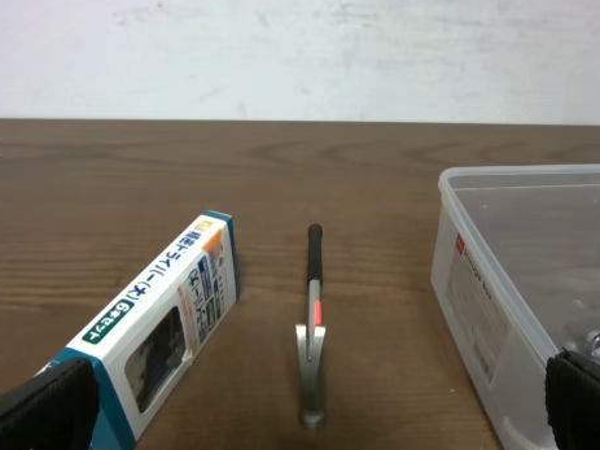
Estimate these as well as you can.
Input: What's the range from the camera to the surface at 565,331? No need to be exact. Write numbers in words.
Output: thirty centimetres
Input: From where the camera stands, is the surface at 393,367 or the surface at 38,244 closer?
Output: the surface at 393,367
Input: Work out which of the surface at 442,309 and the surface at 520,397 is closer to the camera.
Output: the surface at 520,397
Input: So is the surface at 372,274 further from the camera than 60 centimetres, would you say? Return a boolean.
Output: false
